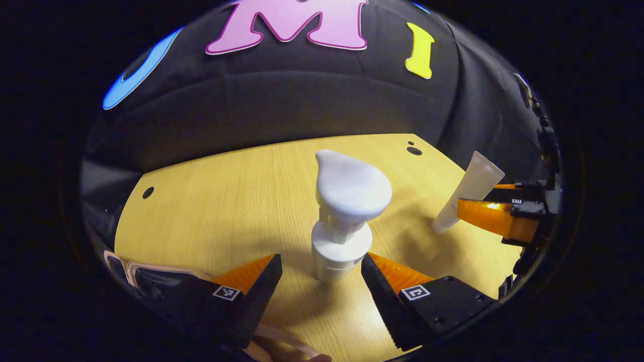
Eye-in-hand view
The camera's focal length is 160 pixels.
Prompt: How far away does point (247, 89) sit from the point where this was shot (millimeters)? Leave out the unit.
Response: 244

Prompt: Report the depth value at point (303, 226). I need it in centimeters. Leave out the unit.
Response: 25

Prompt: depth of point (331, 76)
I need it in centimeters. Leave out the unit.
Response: 29

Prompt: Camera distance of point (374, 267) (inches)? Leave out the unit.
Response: 4

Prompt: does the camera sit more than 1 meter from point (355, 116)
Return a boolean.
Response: False

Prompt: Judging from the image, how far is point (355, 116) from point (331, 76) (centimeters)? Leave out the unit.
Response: 15

